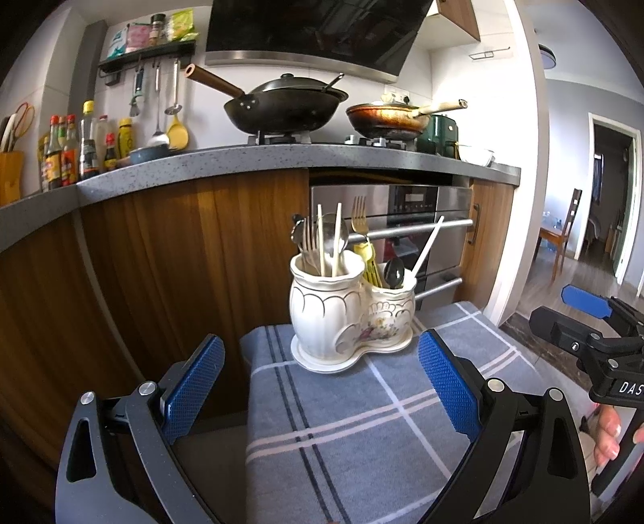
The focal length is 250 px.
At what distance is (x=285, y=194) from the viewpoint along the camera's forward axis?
1.524 ft

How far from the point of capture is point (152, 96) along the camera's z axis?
23.67 inches

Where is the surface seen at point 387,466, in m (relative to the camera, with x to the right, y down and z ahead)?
(0.069, 0.212, 0.192)

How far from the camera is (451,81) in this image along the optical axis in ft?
3.193

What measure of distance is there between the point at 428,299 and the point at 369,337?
572mm

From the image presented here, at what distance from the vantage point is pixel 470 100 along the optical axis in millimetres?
927

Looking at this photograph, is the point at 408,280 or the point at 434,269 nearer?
the point at 408,280

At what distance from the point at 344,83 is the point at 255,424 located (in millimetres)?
1263

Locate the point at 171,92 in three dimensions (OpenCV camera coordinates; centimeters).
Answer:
(-56.9, -65.6, 63.0)

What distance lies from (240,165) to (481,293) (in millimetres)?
1186

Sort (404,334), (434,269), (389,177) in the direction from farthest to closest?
(434,269) → (389,177) → (404,334)

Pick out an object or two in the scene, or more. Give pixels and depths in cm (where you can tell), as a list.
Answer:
- white ceramic double-pot utensil holder (346, 315): 27.1 cm
- blue plaid cloth (362, 423): 24.9 cm
- gold fork (359, 220): 37.2 cm
- white stick (427, 248)
- dark spoon (393, 273): 34.8 cm

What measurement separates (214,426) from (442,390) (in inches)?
33.33

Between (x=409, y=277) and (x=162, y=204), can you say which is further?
(x=162, y=204)

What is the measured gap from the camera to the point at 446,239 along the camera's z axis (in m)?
0.743

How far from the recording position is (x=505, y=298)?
1.035 m

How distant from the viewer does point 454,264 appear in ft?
2.688

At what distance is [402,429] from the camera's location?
9.27 inches
